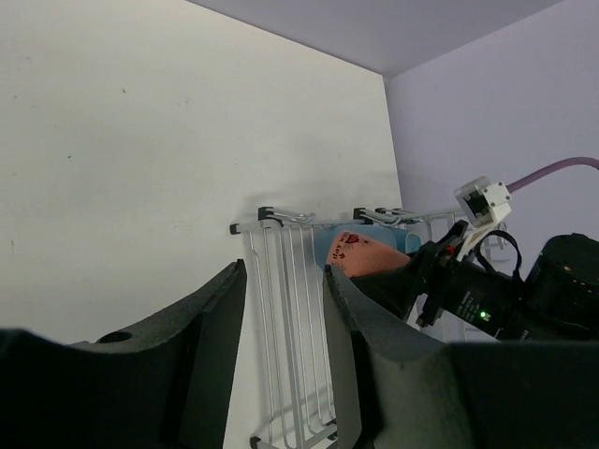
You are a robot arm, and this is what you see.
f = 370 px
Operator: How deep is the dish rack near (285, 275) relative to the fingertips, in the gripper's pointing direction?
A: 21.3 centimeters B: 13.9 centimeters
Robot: A
